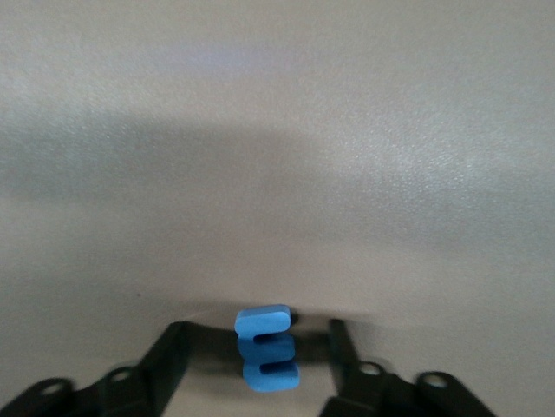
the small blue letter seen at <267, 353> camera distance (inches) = 5.6
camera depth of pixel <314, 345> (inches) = 6.0
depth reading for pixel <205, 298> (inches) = 5.8
